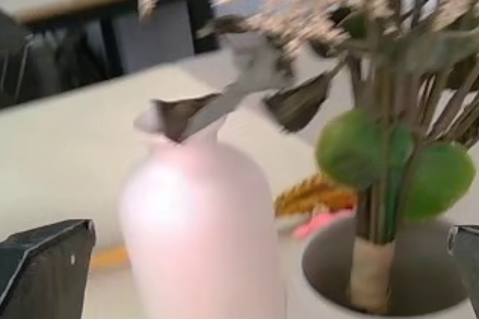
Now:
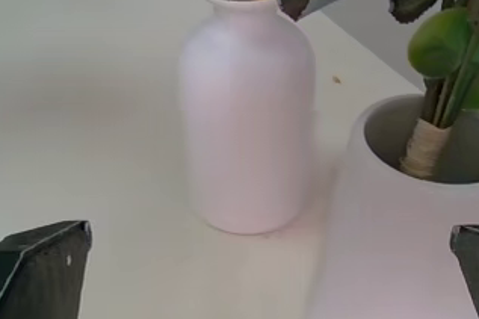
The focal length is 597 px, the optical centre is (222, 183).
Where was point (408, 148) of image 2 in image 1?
[351, 274]
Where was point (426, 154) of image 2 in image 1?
[372, 279]
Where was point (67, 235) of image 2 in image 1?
on the gripper
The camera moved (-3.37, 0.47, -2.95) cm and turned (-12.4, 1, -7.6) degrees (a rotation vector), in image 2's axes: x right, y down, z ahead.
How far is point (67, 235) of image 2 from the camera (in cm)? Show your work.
Match in image 1: it moves with the camera, so can't triangulate
Depth by eye ~ 9.6 cm
